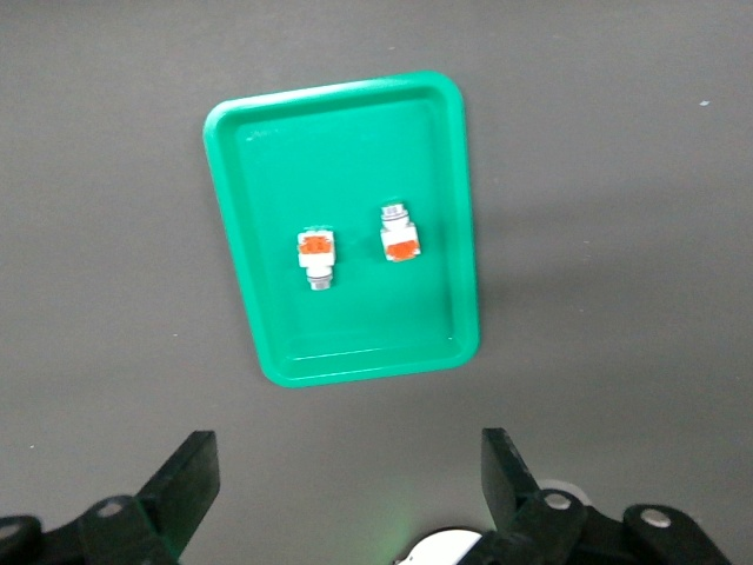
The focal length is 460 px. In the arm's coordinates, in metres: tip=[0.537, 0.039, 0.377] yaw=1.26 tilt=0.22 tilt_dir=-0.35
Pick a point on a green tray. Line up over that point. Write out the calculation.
Green tray: pixel (354, 165)
Where the gripper would land: (372, 241)
Gap right in the picture ≈ -0.018 m
Gap up in the picture ≈ 0.086 m
Picture right, in the arm's axes = (cos(yaw), sin(yaw)) = (cos(1.26), sin(1.26)) = (0.306, 0.952)
Picture up, in the arm's axes = (-sin(yaw), cos(yaw)) = (-0.952, 0.306)
Move = gap right × picture right + gap up × picture up = -0.018 × (0.306, 0.952) + 0.086 × (-0.952, 0.306) = (-0.087, 0.009) m
Goal = tip + move = (0.537, 0.039) + (-0.087, 0.009) = (0.450, 0.048) m
Distance to move = √((-0.087)² + 0.009²) = 0.087 m
Already lined up (within 0.02 m)? 0.087 ≥ 0.02, so no
